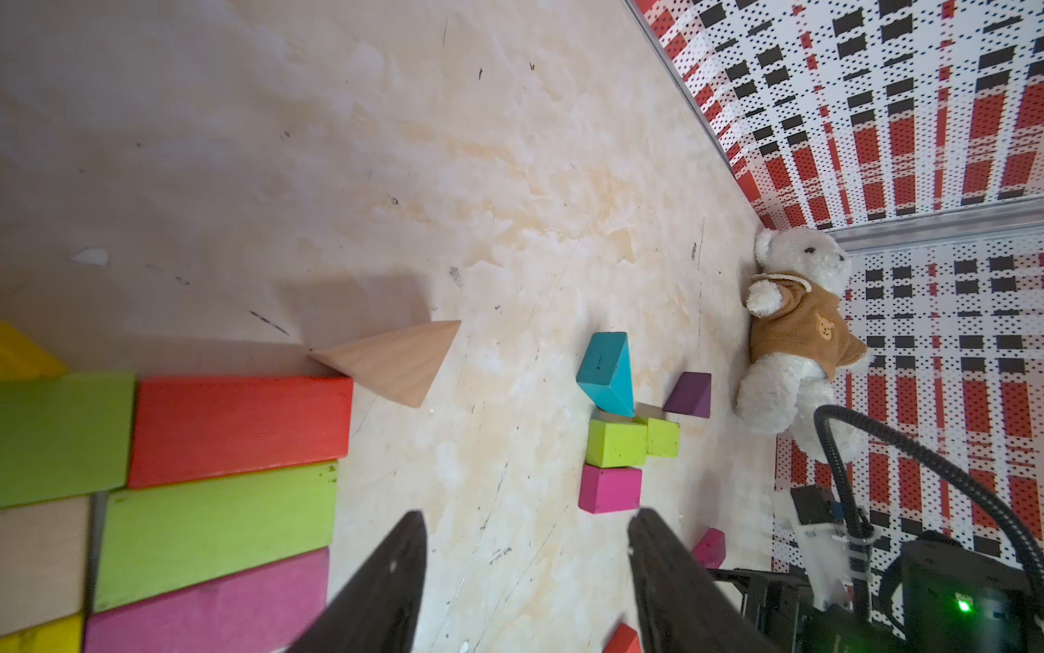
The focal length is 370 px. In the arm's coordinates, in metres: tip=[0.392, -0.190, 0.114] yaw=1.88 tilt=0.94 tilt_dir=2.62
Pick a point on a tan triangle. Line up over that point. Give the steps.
Tan triangle: at (395, 359)
Spot straight below the gripper: (372, 461)
Gap right in the picture ≈ -0.005 m, ignoring height (the point only appears right of the landing spot because of the viewpoint)
Gap up in the picture ≈ 0.043 m
Picture right, in the arm's axes = (cos(yaw), sin(yaw)) = (cos(1.88), sin(1.88)) = (-0.304, 0.953)
Picture up, in the arm's axes = (-sin(yaw), cos(yaw)) = (-0.953, -0.304)
Move = gap right * picture right + gap up * picture up = -0.005 * (-0.304, 0.953) + 0.043 * (-0.953, -0.304) = (-0.039, -0.018) m
Target = tip + move = (0.392, -0.190) + (-0.039, -0.018) = (0.353, -0.208) m
Length of the move = sqrt((-0.039)^2 + (-0.018)^2) = 0.043 m
Already lined up (within 0.02 m)? 0.043 >= 0.02, so no
